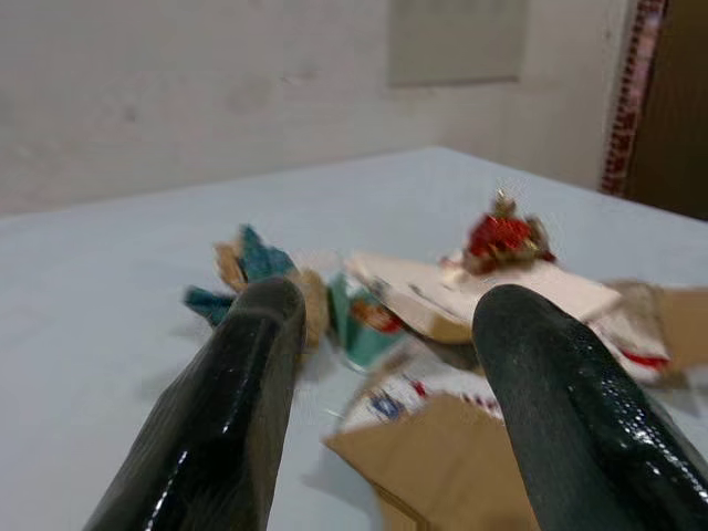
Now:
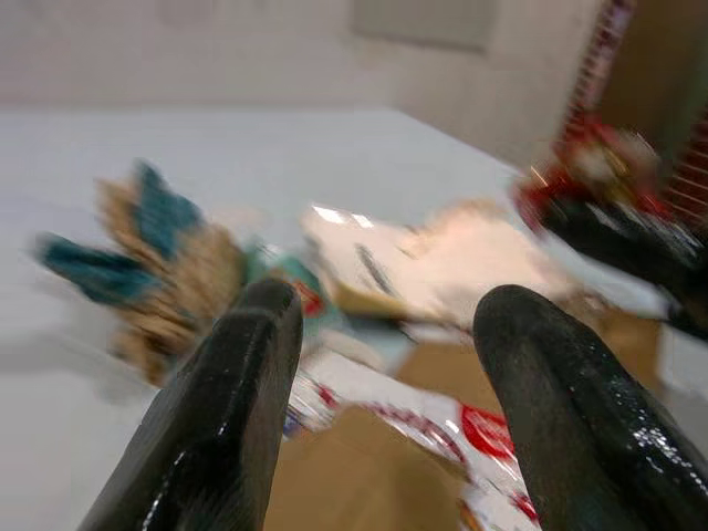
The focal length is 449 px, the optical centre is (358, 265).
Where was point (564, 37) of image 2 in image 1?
[595, 51]
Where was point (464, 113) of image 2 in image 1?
[506, 139]
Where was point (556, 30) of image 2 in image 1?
[586, 46]
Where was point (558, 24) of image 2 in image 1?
[586, 41]
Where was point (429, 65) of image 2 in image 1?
[466, 102]
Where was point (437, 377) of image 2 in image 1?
hidden
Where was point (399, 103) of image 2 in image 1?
[443, 140]
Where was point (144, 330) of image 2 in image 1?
hidden
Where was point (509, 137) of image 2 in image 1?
[556, 154]
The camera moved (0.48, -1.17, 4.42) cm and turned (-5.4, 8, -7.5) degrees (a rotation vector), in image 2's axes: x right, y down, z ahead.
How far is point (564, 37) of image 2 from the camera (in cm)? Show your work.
In image 1: (595, 51)
Lens distortion: small
Without the rotation = (595, 51) rotated by (5.4, -8, 7.5) degrees = (556, 42)
Disparity in x = 556 - 564 = -8 px, too small to triangulate
Depth by eye ≈ 91.0 cm
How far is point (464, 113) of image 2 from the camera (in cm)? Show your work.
In image 1: (506, 139)
Lens distortion: small
Without the rotation = (506, 139) rotated by (5.4, -8, 7.5) degrees = (460, 114)
Disparity in x = 460 - 464 = -4 px, too small to triangulate
Depth by eye ≈ 89.7 cm
